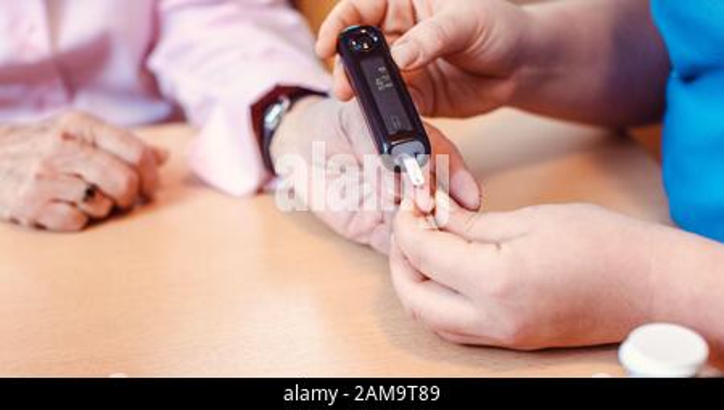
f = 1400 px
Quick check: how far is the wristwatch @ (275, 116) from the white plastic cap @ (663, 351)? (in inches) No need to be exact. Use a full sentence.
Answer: The actual distance between the wristwatch @ (275, 116) and the white plastic cap @ (663, 351) is close to 15 inches.
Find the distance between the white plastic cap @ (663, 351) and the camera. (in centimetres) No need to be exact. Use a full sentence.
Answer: From the lens, the white plastic cap @ (663, 351) is about 59 centimetres away.
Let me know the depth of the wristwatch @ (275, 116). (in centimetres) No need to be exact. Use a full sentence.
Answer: The estimated depth of the wristwatch @ (275, 116) from the camera is 91 centimetres.
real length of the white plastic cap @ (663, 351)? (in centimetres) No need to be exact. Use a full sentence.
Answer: In the real world, the longest dimension of the white plastic cap @ (663, 351) is about 4 centimetres.
